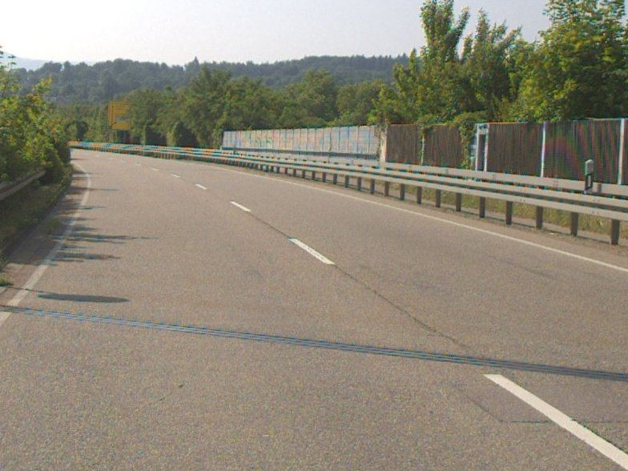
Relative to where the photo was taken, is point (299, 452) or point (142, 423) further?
point (142, 423)

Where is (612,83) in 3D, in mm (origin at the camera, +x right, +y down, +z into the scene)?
(6905, -3389, 30654)

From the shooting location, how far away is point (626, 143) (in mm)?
28357

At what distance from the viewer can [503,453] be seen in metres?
6.75

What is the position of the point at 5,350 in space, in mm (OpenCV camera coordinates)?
(-2304, 821, 9584)

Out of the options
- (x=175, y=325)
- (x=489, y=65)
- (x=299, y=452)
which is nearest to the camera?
(x=299, y=452)

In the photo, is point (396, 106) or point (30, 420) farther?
point (396, 106)

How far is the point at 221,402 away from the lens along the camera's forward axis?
311 inches

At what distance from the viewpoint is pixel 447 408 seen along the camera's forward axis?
796 centimetres

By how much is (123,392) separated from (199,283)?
6507 mm

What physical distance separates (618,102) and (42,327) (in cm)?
2360

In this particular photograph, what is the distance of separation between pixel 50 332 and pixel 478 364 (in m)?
3.49

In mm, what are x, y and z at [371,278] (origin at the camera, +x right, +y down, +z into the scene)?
(668, 477, 15402)

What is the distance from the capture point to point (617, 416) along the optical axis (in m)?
7.81

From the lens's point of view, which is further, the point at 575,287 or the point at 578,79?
the point at 578,79

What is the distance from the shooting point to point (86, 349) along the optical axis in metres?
9.78

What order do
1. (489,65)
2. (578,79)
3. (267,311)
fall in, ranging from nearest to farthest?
1. (267,311)
2. (578,79)
3. (489,65)

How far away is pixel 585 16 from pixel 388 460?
1086 inches

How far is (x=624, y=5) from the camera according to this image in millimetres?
31971

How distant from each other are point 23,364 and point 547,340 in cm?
436

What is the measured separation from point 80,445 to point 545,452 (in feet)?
7.82

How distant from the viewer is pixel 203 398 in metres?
8.05

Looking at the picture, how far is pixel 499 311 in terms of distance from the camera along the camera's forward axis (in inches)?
502
